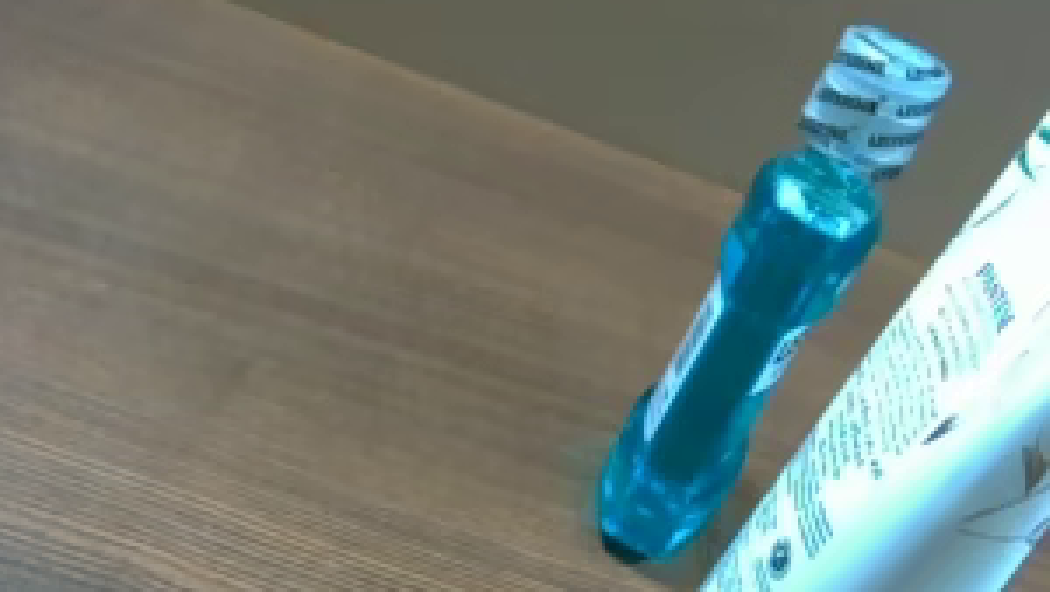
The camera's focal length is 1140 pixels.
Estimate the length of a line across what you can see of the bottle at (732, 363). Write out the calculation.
Actual size: about 18.2 cm
Opposite edges: (628, 562), (905, 39)
Apparent size = sqrt((905 - 628)^2 + (562 - 39)^2) = 592 px
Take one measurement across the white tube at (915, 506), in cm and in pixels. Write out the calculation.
Actual size: about 4.6 cm
Opposite edges: (812, 430), (1009, 576)
Apparent size = sqrt((1009 - 812)^2 + (576 - 430)^2) = 245 px
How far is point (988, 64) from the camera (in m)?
0.590
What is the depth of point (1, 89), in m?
0.464
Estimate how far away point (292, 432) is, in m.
0.357
